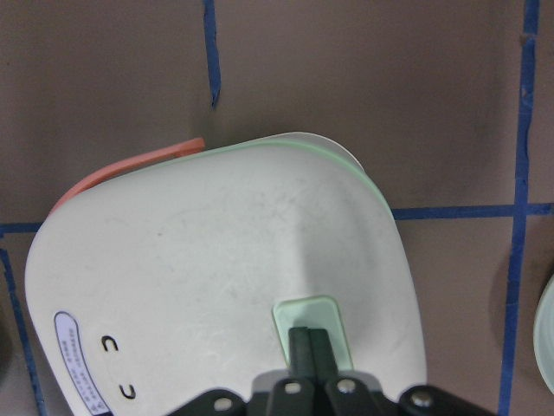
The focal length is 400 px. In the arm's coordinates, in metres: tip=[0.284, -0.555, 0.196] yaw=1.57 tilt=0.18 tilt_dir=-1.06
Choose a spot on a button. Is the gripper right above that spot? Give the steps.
Button: pixel (333, 316)
Spot straight below the gripper: (328, 234)
Error right in the picture ≈ 0.009 m
Error up in the picture ≈ 0.013 m, after correcting for the viewing angle (in raw pixels, the point is below the landing spot)
Picture right, in the arm's axes = (cos(yaw), sin(yaw)) = (cos(1.57), sin(1.57)) = (0.001, 1.000)
Picture up, in the arm's axes = (-sin(yaw), cos(yaw)) = (-1.000, 0.001)
Move = error right × picture right + error up × picture up = 0.009 × (0.001, 1.000) + 0.013 × (-1.000, 0.001) = (-0.013, 0.009) m
New position = tip + move = (0.284, -0.555) + (-0.013, 0.009) = (0.271, -0.546) m
Length of the move = √((-0.013)² + 0.009²) = 0.016 m
Lined up (within 0.02 m)? 0.016 < 0.02, so yes
